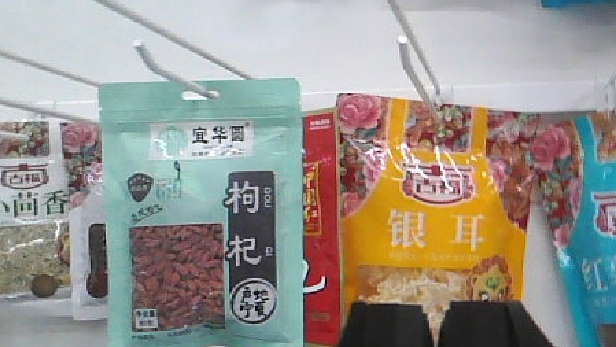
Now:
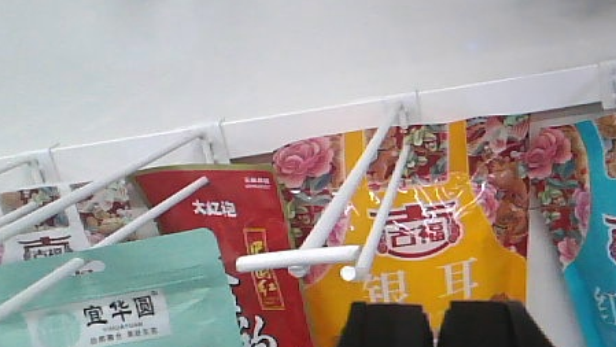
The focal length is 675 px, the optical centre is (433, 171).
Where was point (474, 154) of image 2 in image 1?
[491, 138]
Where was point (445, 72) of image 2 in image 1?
[476, 80]
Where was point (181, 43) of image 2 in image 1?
[280, 38]
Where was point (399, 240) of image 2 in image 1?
[423, 188]
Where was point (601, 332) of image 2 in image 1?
[586, 305]
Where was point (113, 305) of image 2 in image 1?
[215, 129]
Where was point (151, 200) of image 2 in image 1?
hidden
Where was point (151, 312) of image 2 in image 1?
[241, 139]
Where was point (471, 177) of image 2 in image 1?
[486, 155]
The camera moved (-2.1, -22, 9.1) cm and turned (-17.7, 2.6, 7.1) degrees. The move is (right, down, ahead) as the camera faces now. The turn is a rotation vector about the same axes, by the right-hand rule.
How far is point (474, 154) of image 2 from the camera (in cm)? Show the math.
In image 1: (491, 138)
Lens distortion: small
Corrected for the turn = (491, 138) rotated by (17.7, -2.6, -7.1) degrees = (445, -86)
Disparity in y = -86 − 154 = -240 px
Pixels from centre = -86 − 171 = -257 px
Depth = (focal length × move down − pixels from centre × move ahead) / disparity = (675 × (-22) − (-257) × 9.1) / (-240) = (-14850 − (-2338.7)) / (-240) = -12511.3 / (-240) = 52.1 cm
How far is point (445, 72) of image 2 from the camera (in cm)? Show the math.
In image 1: (476, 80)
Lens distortion: small
Corrected for the turn = (476, 80) rotated by (17.7, -2.6, -7.1) degrees = (421, -152)
Disparity in y = -152 − 72 = -224 px
Pixels from centre = -152 − 171 = -323 px
Depth = (focal length × move down − pixels from centre × move ahead) / disparity = (675 × (-22) − (-323) × 9.1) / (-224) = (-14850 − (-2939.3)) / (-224) = -11910.7 / (-224) = 53.2 cm
